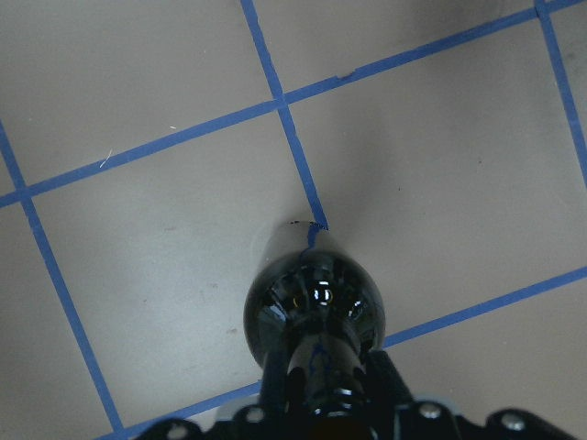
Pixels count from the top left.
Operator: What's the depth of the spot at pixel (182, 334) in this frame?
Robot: 38.9 cm
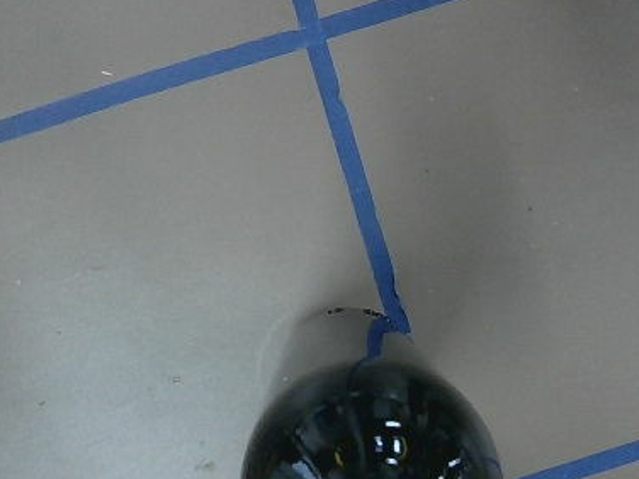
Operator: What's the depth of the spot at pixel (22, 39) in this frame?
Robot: 37.1 cm
